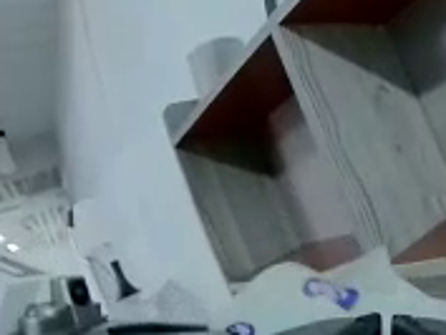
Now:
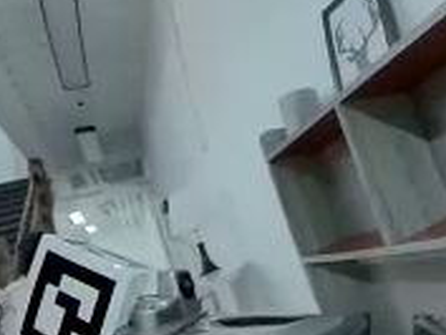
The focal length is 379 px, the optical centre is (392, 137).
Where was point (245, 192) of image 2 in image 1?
[160, 195]
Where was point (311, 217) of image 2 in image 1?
[240, 223]
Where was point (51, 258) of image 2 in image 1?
moved
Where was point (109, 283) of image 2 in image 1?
moved
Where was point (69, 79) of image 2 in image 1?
out of view
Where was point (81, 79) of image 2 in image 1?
out of view
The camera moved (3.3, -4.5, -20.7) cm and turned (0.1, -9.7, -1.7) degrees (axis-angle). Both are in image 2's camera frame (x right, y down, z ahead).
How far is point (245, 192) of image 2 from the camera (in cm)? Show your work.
In image 1: (160, 195)
Lens distortion: too large to triangulate
Estimated depth ≈ 130.0 cm
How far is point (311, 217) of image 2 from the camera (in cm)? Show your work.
In image 1: (240, 223)
Lens distortion: too large to triangulate
Estimated depth ≈ 75.4 cm
